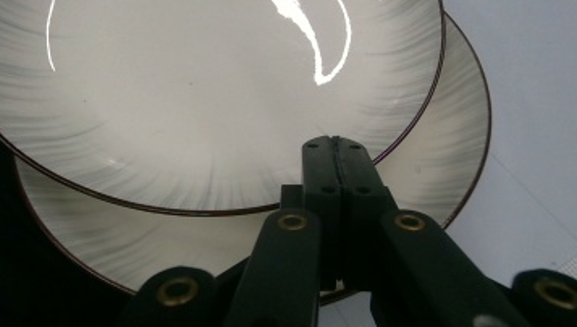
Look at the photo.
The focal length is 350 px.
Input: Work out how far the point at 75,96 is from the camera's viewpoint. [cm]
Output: Close to 17.0 centimetres.
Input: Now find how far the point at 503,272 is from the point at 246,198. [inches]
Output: Close to 4.3 inches.
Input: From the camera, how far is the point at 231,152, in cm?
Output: Depth: 16.8 centimetres.
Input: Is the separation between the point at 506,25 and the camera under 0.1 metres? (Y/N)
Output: N
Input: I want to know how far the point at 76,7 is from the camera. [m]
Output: It's 0.184 metres away.
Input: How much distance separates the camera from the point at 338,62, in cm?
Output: Maybe 18.8 centimetres.
